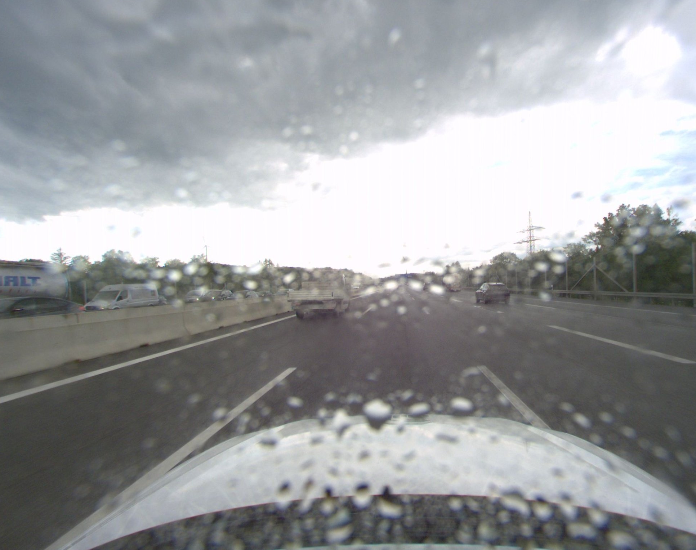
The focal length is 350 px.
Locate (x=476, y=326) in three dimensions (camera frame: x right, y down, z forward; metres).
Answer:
(4.71, 1.83, 12.07)

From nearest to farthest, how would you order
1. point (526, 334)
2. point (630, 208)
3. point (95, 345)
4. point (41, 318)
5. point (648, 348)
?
point (648, 348) < point (95, 345) < point (526, 334) < point (41, 318) < point (630, 208)

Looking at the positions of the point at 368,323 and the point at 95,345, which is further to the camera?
the point at 368,323

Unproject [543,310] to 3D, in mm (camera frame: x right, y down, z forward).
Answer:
(10988, 1960, 18185)

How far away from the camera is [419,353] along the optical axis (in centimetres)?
764

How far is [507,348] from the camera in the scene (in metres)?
7.77

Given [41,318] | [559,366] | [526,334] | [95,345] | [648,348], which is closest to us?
[559,366]

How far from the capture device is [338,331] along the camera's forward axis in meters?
12.1

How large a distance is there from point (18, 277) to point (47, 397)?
21325mm

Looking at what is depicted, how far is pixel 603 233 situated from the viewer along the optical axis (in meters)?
60.6

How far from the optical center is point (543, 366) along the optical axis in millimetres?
5871

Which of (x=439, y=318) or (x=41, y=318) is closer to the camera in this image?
(x=41, y=318)

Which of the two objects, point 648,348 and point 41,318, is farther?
point 41,318

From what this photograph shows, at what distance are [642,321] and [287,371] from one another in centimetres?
1352

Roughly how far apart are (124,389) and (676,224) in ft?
302

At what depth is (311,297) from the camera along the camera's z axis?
14.0 meters

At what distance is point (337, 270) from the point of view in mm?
16749

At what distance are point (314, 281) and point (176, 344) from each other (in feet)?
24.4

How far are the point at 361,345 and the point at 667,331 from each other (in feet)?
30.8

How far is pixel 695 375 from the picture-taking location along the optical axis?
482 centimetres

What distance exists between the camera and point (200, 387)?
19.2ft

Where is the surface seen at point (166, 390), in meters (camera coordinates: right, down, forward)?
(-2.69, 1.75, 5.73)

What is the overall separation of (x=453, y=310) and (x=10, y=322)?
58.7ft
